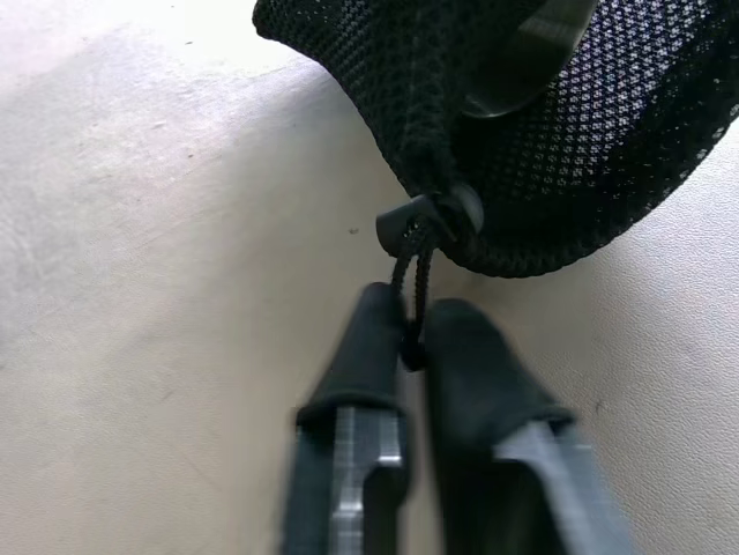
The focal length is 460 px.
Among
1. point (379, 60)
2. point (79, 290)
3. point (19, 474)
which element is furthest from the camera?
point (79, 290)

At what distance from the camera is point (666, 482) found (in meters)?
0.089

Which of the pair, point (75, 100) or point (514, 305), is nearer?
point (514, 305)

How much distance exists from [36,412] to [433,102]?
13.7cm

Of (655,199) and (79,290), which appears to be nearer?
(655,199)

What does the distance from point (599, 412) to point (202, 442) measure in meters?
0.092

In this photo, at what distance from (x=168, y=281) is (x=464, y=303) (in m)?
0.097

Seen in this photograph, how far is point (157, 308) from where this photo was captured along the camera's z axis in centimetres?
13.7

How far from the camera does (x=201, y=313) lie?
0.132 m

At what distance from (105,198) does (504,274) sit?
5.90 inches

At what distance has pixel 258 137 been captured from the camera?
16.6cm

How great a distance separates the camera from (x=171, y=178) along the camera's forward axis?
0.167 m

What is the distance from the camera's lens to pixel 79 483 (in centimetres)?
11.4

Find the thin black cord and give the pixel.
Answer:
(422, 285)

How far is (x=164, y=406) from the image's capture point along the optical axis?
11.9cm

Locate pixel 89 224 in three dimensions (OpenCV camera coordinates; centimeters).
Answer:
(-10.2, -2.0, 16.6)

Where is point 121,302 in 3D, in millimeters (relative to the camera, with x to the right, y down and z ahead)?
(-76, 8, 142)

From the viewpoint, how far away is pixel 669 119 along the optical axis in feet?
0.361
